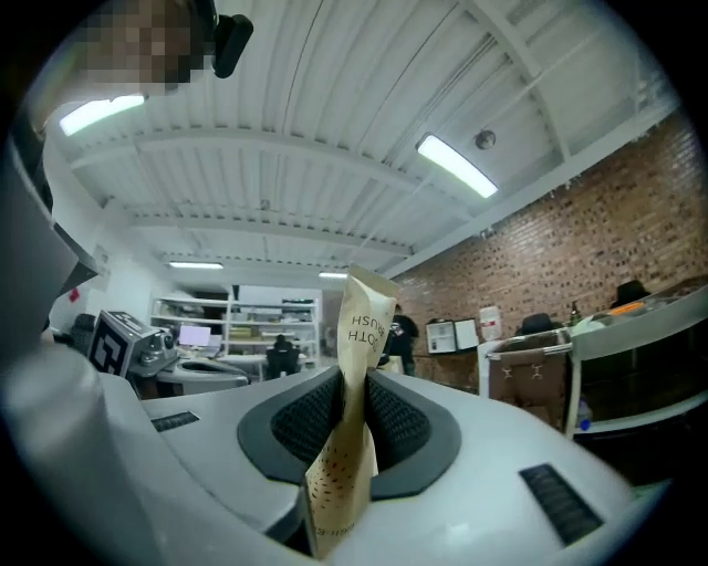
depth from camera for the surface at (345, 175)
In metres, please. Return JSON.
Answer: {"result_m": 2.490}
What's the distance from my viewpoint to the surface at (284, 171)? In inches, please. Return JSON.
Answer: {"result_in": 92.1}
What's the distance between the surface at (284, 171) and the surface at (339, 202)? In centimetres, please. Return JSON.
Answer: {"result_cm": 118.3}
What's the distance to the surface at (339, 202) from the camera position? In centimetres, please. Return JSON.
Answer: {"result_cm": 312.1}
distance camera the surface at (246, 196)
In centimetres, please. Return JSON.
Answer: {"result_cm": 272.8}
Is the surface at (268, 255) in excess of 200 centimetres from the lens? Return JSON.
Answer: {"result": true}
